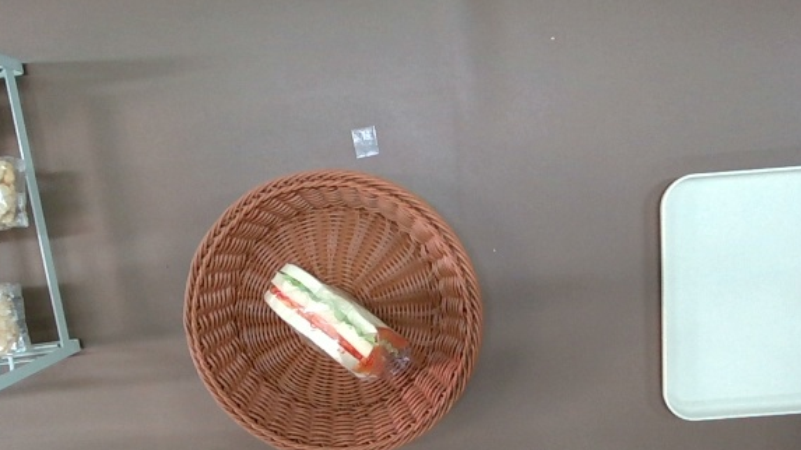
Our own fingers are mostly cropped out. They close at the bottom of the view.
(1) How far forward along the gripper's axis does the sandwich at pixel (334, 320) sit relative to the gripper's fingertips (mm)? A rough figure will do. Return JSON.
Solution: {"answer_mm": 323}
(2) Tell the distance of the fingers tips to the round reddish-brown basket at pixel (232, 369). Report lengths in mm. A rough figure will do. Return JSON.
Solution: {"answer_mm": 439}
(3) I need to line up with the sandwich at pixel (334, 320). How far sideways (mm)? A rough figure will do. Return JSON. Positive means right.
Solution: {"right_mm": -42}
